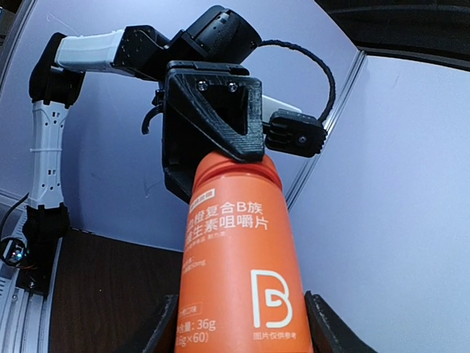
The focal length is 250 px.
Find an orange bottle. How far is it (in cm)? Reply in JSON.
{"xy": [242, 304], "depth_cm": 7.0}
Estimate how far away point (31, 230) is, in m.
0.343
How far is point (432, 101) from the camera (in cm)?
58.1
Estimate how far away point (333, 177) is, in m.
0.830
